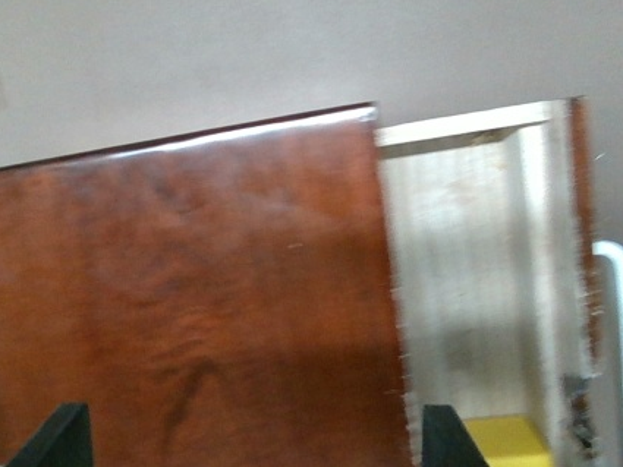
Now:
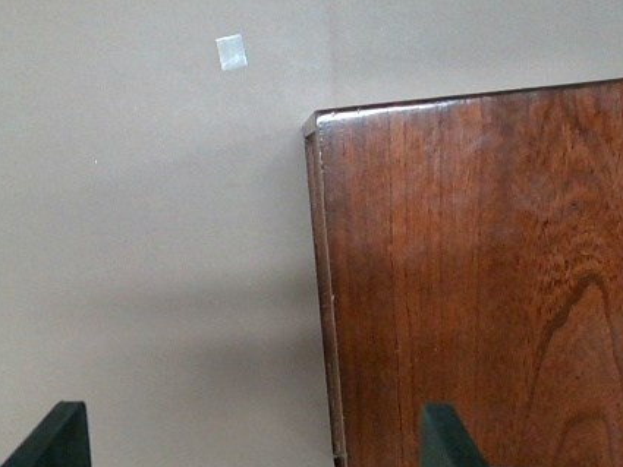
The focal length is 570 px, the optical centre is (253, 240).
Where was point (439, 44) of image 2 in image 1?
[202, 67]
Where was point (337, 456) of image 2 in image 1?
out of view
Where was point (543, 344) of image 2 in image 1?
[165, 440]
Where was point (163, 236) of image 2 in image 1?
out of view
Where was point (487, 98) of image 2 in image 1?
[57, 164]
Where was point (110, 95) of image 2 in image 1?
out of view
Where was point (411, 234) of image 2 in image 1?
[2, 319]
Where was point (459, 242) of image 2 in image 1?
[53, 326]
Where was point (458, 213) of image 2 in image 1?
[46, 294]
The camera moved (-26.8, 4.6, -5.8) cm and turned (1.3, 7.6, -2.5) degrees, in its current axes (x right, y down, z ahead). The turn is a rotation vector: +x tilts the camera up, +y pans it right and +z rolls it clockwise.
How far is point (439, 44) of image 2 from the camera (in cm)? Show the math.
Same point in image 1: (202, 67)
Lens distortion: small
Corrected for the turn = (202, 67) rotated by (-1.3, -7.6, 2.5) degrees = (133, 74)
Disparity in x = 133 - 439 = -306 px
Pixels from centre = 133 - 253 = -120 px
Depth = (focal length · move right - pixels from centre · move ahead) / disparity = (570 · (-26.8) - (-120) · (-5.8)) / (-306) = (-15276 - 696) / (-306) = -15972 / (-306) = 52.2 cm
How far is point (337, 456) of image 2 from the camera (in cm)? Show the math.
Same point in image 1: out of view, so can't triangulate
Estimated depth ≈ 56.7 cm
